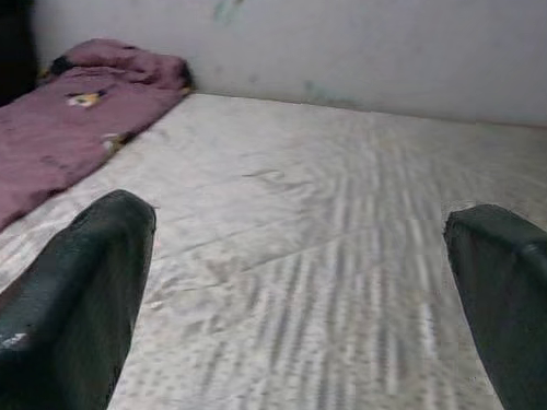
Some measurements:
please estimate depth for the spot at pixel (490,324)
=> 8.7 cm
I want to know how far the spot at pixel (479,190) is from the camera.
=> 99.4 cm
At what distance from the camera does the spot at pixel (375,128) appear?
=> 128.3 cm
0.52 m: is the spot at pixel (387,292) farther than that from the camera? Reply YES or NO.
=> YES
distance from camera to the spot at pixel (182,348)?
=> 58.5 cm
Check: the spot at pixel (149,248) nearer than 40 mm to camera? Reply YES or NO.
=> NO
